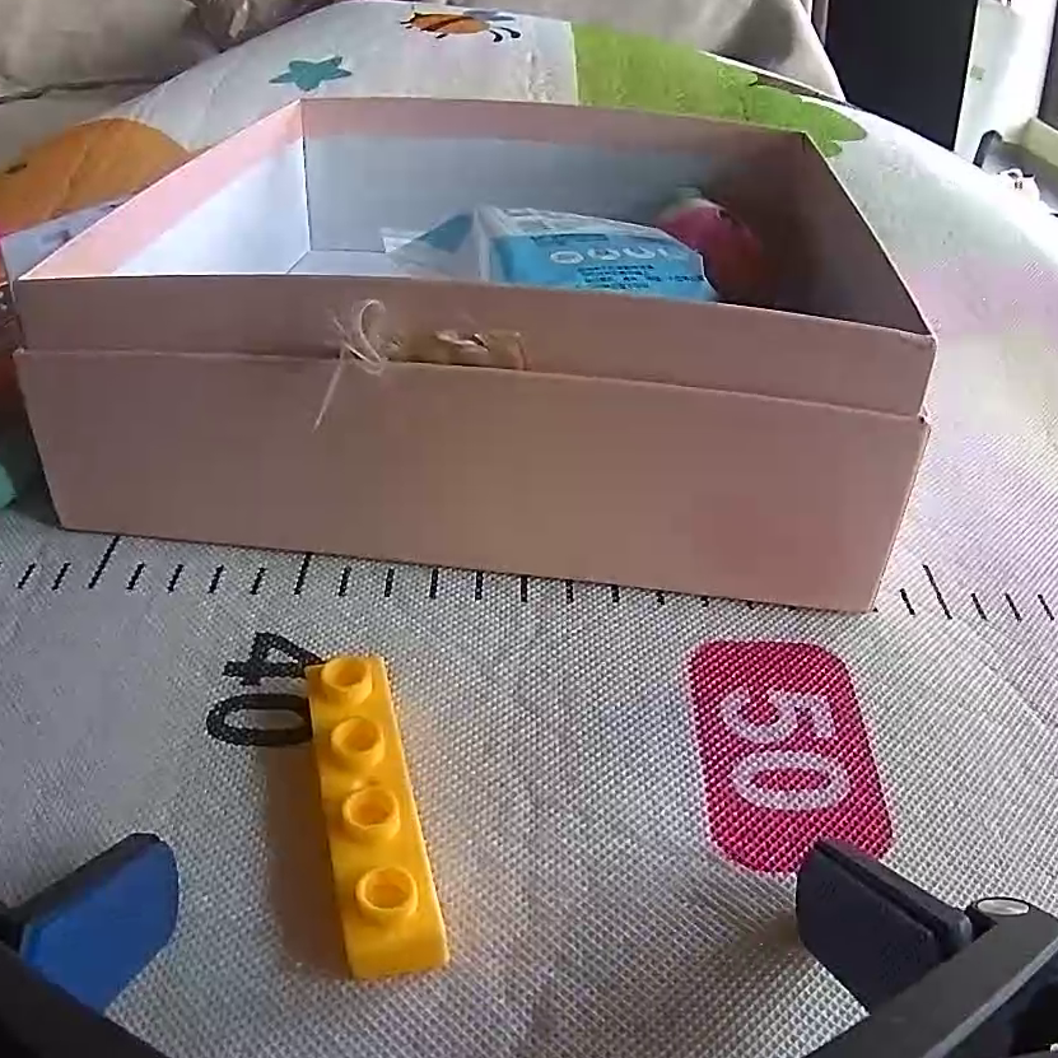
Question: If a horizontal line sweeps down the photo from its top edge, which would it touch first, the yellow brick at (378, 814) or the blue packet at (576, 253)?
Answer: the blue packet

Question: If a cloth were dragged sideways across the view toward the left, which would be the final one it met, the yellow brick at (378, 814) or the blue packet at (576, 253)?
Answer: the yellow brick

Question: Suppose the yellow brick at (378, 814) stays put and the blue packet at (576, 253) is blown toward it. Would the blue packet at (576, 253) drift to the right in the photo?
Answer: no

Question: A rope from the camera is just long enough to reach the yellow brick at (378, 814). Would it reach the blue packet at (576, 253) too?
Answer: no

